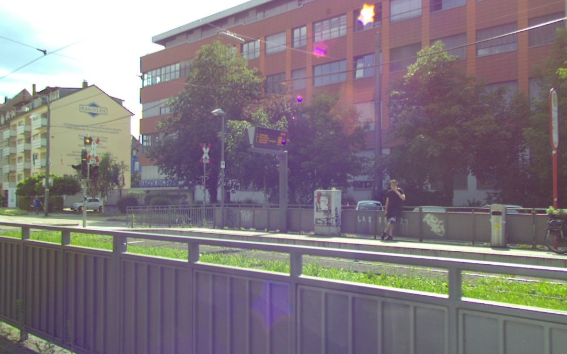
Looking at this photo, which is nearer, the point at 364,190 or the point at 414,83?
the point at 414,83

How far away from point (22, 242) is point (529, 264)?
1501 cm

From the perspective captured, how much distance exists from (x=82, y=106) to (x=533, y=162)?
207 ft

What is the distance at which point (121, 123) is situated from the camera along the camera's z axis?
2884 inches

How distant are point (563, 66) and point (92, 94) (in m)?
63.0

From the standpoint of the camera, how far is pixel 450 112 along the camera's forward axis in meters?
23.7

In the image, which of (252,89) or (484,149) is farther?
(252,89)

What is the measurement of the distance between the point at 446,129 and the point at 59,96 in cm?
6122

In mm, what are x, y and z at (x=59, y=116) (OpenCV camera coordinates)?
(-31972, -8362, 66546)

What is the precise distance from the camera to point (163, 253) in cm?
1214

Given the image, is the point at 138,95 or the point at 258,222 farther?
the point at 138,95

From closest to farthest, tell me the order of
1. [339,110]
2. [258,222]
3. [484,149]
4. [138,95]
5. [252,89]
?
1. [258,222]
2. [484,149]
3. [339,110]
4. [252,89]
5. [138,95]

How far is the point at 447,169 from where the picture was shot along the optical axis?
2377cm

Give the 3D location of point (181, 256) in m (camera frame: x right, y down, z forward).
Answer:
(-2.55, 1.93, 11.81)

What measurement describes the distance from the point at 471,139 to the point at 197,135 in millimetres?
19247

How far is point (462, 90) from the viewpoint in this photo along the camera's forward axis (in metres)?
25.1

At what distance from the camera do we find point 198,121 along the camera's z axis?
36068 mm

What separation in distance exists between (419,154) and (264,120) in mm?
8548

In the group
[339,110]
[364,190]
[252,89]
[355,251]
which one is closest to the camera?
[355,251]

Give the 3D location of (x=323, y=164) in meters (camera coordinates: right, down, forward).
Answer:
(2.48, -0.77, 29.71)

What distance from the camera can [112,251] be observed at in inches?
507

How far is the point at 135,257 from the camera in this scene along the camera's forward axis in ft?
38.8

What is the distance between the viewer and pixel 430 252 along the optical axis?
11.0 m
